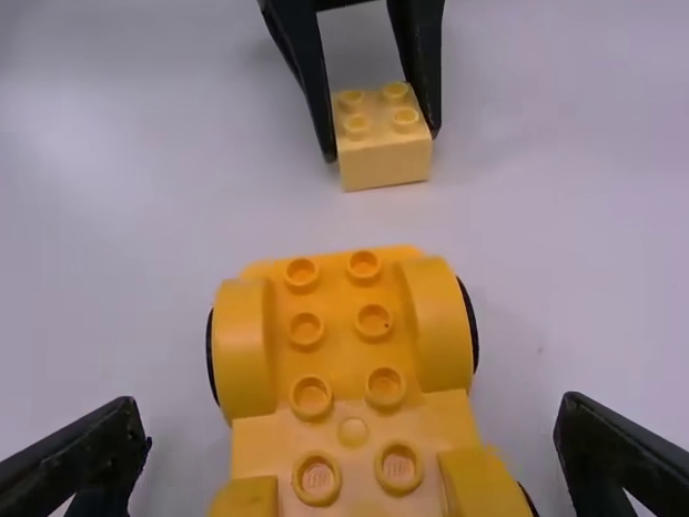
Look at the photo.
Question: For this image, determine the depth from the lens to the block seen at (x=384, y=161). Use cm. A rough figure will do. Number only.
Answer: 15

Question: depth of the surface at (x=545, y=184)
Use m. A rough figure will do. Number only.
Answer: 0.16

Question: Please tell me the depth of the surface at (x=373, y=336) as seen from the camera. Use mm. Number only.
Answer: 98

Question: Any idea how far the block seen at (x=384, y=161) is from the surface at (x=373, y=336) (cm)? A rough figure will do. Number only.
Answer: 7

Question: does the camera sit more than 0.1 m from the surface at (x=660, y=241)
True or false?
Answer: true

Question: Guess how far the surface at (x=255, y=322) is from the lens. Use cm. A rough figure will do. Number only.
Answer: 9

